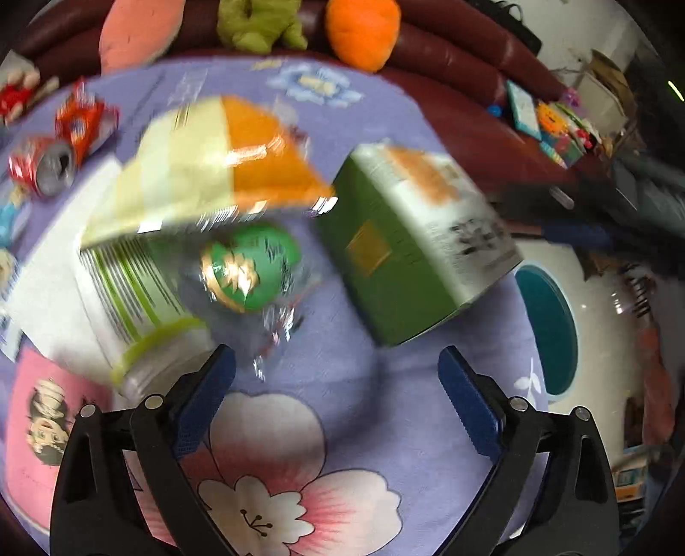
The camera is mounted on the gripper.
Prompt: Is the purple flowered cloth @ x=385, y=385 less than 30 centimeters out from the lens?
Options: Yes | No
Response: Yes

